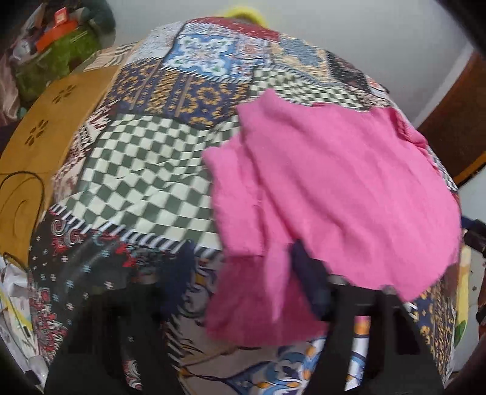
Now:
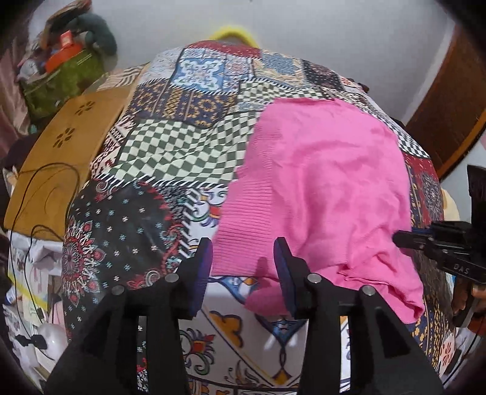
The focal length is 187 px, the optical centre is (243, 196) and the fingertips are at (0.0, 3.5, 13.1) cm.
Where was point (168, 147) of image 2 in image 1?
[150, 157]
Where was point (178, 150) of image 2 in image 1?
[164, 164]
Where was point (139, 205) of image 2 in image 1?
[104, 276]
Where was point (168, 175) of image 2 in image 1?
[144, 221]
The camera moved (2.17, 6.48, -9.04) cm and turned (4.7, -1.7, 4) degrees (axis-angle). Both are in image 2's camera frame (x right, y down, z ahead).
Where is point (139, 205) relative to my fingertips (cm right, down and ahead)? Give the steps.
In image 1: (104, 276)
Lens distortion: too large to triangulate
Estimated depth ≈ 19.0 cm
Right of the camera ≈ -11.9 cm
Down from the camera ≈ 1.0 cm
Offset = (right, down, depth) - fingertips = (-11.9, 1.0, 19.0) - (0.0, 3.5, 13.1) = (-11.9, -2.5, 5.9) cm
Between the fingers? no
